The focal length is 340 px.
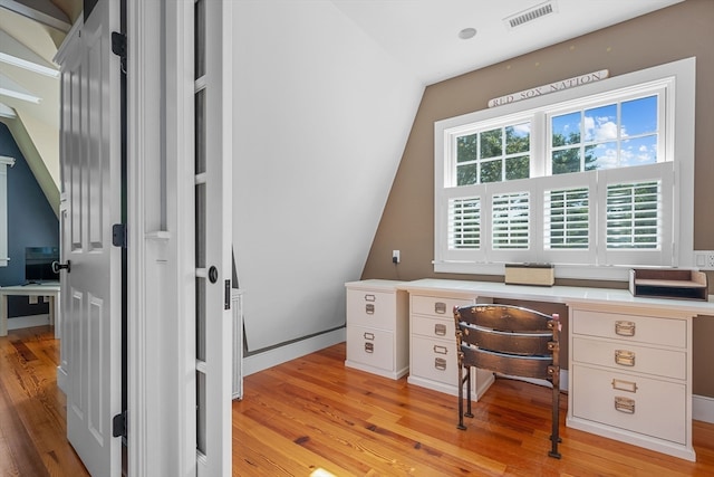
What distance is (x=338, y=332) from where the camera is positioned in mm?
3777

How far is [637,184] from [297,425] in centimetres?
272

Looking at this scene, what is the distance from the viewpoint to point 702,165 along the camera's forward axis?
81.7 inches

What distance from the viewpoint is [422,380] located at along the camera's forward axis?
262 centimetres

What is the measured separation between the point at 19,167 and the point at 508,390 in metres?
6.36

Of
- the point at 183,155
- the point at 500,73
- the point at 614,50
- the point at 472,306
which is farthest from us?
the point at 500,73

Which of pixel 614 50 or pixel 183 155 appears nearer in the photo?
pixel 183 155

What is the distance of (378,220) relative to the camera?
3621mm

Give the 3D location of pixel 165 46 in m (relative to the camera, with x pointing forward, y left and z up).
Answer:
(1.29, 0.73, 0.74)

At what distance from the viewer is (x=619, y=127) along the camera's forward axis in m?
2.35

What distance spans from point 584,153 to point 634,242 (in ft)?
2.35

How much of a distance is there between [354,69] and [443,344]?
213 centimetres

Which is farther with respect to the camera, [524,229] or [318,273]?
[318,273]

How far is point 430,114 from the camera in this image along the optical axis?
3178 millimetres

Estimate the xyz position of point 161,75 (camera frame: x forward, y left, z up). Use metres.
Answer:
(1.30, 0.76, 0.63)

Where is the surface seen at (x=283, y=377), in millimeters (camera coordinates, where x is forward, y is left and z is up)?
(2826, 616, -1166)

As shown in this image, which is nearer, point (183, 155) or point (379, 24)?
point (183, 155)

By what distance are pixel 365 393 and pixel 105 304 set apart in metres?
1.81

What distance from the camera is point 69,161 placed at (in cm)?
179

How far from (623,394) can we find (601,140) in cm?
169

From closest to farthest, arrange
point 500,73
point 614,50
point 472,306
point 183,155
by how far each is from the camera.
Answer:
point 183,155, point 472,306, point 614,50, point 500,73

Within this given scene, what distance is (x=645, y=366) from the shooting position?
5.95 feet

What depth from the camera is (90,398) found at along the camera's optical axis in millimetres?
1527
